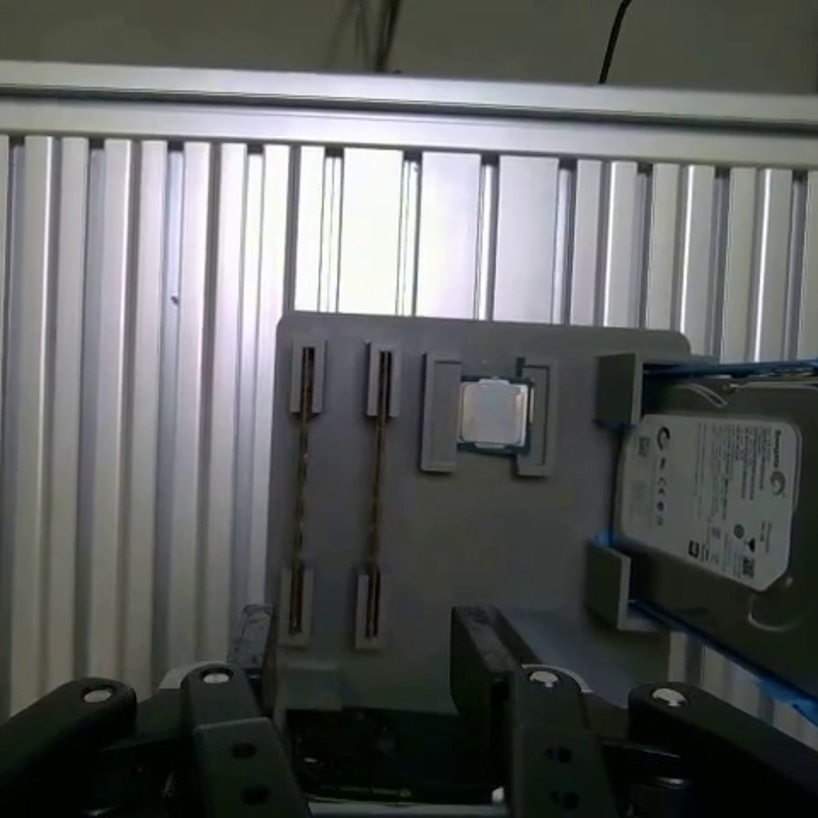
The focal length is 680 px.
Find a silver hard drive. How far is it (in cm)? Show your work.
Location: (742, 501)
Edge pixels: (737, 380), (737, 653)
Size in pixels = 653 − 380 = 273 px
Real size ≈ 9.8 cm
Distance from the camera = focal length × real size / size in pixels = 680 × 9.8 / 273 = 24.4 cm
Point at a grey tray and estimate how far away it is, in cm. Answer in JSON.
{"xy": [452, 564], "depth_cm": 33.4}
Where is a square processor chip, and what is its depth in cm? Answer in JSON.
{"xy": [495, 414], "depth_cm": 32.4}
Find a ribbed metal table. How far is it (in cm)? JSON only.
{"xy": [79, 428], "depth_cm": 33.7}
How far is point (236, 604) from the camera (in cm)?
34.0
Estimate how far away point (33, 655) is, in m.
0.340
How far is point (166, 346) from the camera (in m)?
0.337
